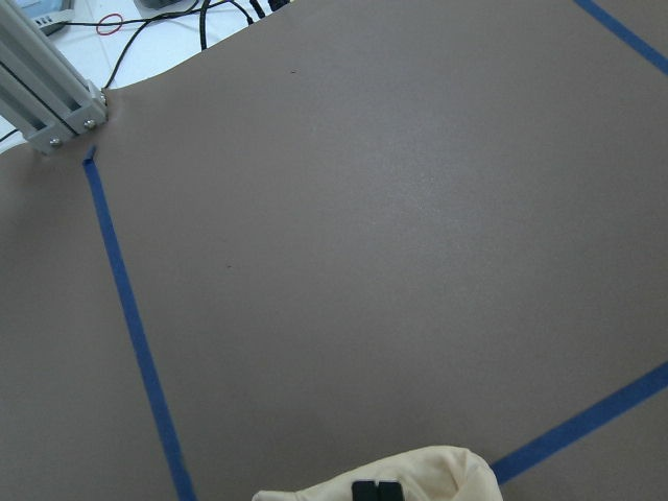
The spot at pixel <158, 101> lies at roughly 41.9 cm from the camera.
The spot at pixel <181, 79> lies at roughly 42.6 cm from the camera.
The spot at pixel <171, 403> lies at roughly 29.8 cm from the camera.
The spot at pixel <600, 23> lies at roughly 35.2 cm from the camera.
